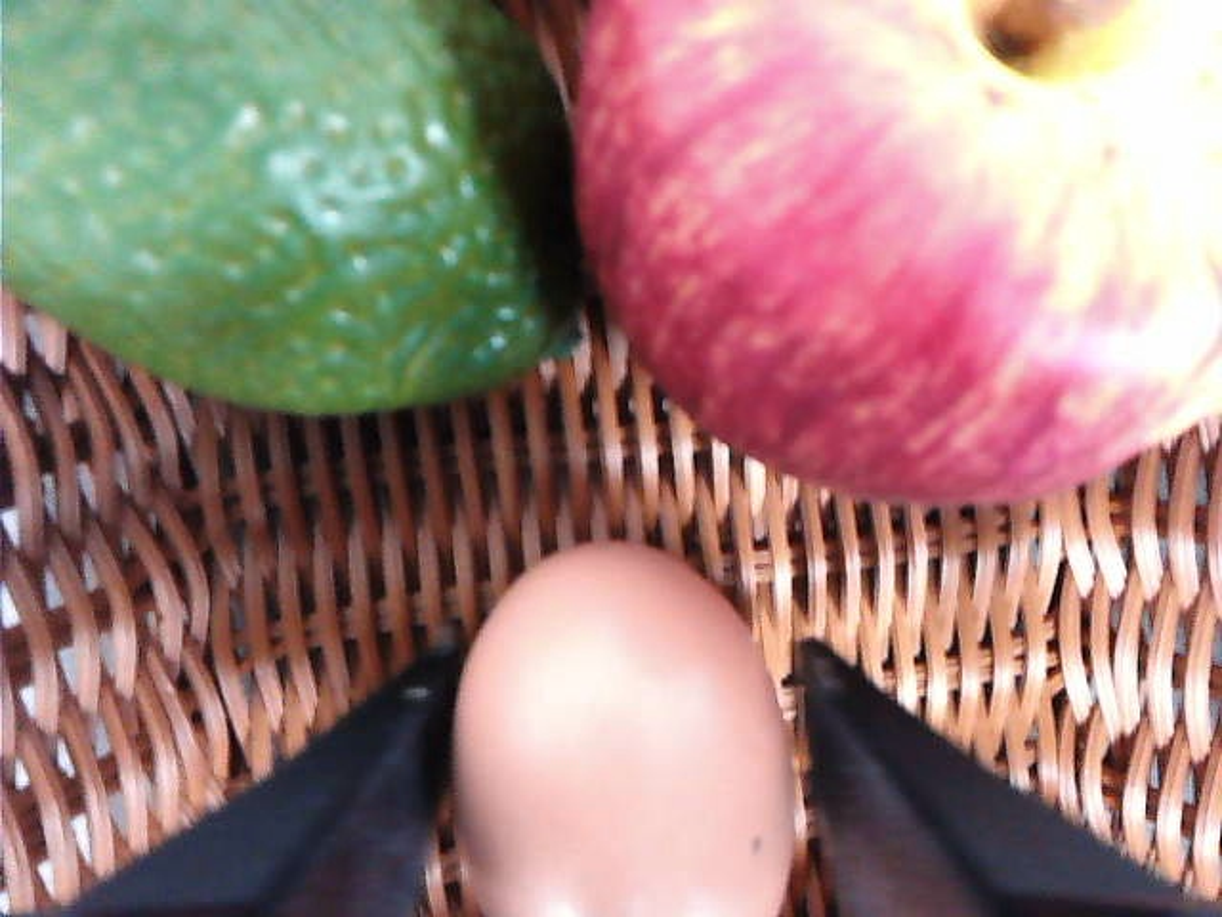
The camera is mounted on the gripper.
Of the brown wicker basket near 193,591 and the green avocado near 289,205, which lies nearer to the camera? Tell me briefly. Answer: The green avocado, by the look of it.
